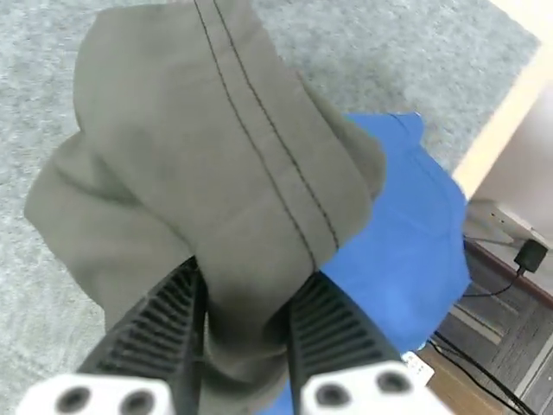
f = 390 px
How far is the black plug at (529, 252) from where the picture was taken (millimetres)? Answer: 741mm
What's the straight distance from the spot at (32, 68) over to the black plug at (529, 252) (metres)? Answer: 0.82m
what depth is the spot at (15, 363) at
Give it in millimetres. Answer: 279mm
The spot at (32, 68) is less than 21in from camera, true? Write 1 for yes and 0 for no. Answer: 1
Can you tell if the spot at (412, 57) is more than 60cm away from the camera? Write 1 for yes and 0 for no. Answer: 0
